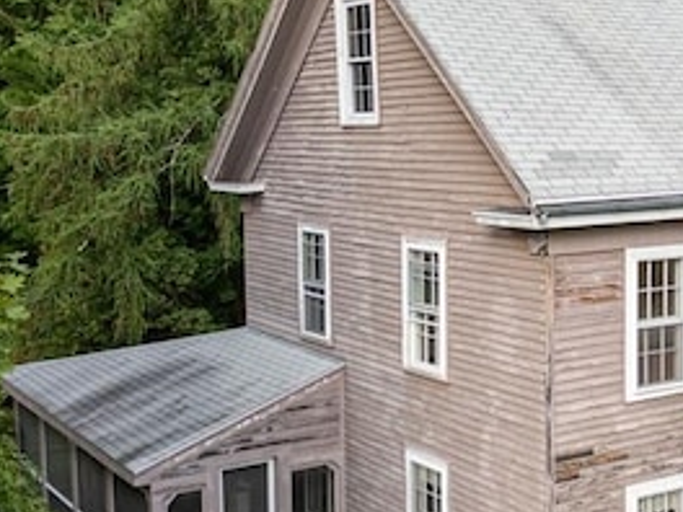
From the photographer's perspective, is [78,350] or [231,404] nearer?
[231,404]

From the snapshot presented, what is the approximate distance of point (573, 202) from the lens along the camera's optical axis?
38.3 feet

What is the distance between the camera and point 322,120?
1672cm

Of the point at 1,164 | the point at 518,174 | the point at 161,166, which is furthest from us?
the point at 1,164

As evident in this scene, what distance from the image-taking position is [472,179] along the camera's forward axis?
1320cm

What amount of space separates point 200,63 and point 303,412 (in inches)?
388

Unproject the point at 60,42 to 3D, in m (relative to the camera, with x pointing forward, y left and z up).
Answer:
(27.38, 6.46, 4.99)

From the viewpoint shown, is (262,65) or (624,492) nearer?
(624,492)

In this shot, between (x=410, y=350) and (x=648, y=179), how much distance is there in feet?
13.4

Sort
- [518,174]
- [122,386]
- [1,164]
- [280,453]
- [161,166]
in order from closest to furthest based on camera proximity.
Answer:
[518,174], [280,453], [122,386], [161,166], [1,164]

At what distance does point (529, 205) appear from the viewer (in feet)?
38.3

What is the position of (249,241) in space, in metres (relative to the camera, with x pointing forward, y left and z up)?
(19.39, 1.53, 0.24)

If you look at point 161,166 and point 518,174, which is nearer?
point 518,174

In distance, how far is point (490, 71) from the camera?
518 inches

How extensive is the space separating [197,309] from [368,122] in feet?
31.7

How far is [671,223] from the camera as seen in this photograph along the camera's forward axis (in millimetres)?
12713

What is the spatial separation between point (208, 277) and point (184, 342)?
13.4 feet

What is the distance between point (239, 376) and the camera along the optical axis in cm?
1693

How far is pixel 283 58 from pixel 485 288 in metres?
6.06

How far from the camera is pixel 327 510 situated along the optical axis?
16150 mm

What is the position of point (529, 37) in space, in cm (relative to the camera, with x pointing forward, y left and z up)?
(1405, -240, 280)

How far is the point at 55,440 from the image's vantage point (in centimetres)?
1964

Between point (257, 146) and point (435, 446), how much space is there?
22.0ft
